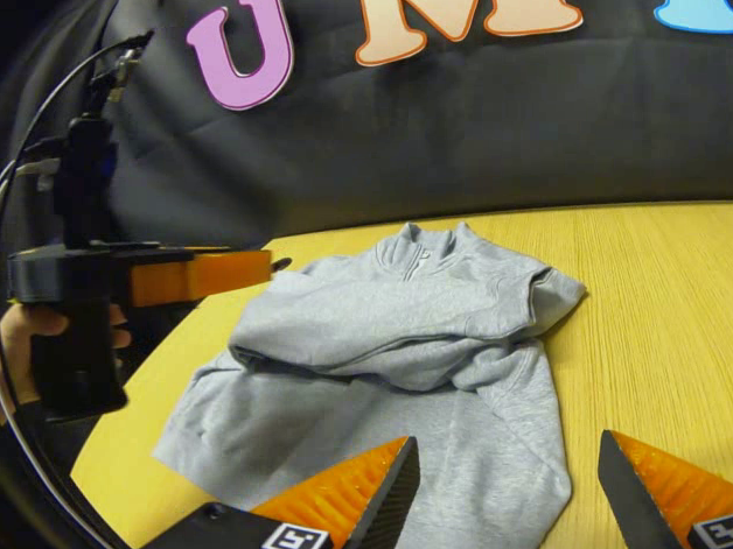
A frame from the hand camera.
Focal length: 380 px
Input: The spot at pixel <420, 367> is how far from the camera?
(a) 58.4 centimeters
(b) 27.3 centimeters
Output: (b) 27.3 centimeters
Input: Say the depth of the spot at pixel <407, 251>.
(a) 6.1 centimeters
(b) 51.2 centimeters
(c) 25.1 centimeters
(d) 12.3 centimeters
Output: (b) 51.2 centimeters
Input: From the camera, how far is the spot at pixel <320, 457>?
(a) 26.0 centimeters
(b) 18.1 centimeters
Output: (a) 26.0 centimeters
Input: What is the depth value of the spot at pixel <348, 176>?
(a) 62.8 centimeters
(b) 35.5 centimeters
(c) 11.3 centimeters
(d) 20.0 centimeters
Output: (a) 62.8 centimeters
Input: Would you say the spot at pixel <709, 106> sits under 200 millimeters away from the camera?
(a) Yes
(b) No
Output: (b) No
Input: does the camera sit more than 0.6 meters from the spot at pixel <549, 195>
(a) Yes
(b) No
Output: (b) No
